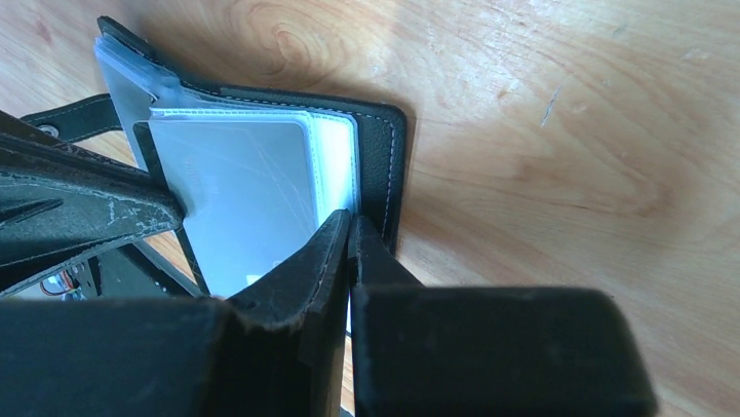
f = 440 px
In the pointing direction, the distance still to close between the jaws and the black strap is six centimetres.
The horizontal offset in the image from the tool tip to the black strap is thirteen centimetres to the left.
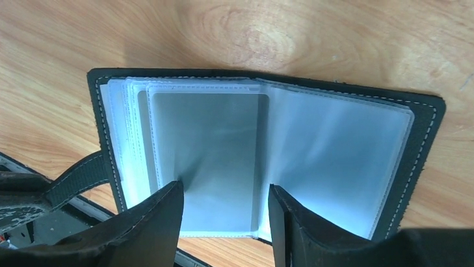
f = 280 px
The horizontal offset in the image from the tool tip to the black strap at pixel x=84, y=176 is seven centimetres to the left.
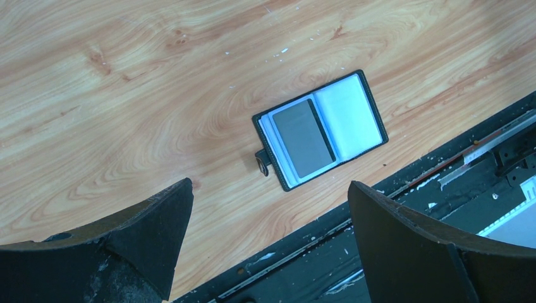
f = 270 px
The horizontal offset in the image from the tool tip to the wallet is six centimetres to the right.
